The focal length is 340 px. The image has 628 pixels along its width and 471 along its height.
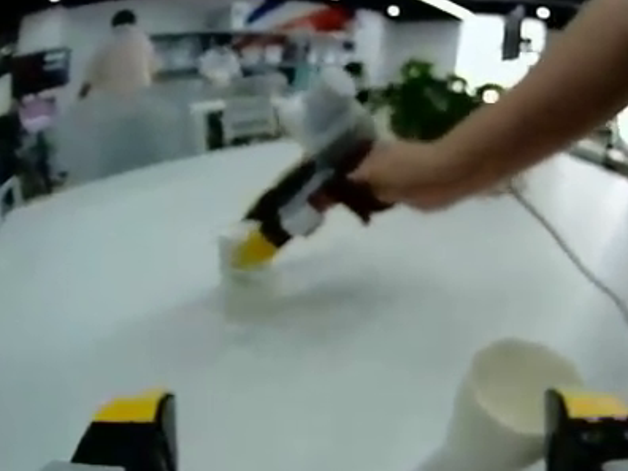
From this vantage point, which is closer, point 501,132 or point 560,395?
point 560,395

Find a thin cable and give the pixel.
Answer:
(579, 267)

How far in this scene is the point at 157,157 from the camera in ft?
3.208

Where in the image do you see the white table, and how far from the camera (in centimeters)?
(333, 338), 32.8 centimeters

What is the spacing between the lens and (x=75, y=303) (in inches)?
14.23

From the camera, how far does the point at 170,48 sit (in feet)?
13.241

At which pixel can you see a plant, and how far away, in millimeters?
(421, 100), 704 millimeters

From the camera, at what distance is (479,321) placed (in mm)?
342

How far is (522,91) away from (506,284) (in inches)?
10.97

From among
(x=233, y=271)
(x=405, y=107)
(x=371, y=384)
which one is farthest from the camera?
(x=405, y=107)

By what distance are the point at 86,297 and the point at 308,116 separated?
0.366 m

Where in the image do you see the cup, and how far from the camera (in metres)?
[245, 278], 0.353 metres

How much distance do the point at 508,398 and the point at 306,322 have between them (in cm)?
23.6

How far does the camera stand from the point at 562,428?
0.065 metres

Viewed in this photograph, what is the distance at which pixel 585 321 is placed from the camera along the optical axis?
0.321m

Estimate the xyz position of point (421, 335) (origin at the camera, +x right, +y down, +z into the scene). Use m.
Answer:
(0.110, 0.104, 0.327)

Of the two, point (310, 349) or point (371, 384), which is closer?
point (371, 384)

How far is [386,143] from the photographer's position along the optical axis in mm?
295

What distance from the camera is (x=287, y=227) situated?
12.01 inches

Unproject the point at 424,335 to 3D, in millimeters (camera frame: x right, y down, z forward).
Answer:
(113, 104, 327)

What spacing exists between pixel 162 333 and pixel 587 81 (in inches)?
18.38
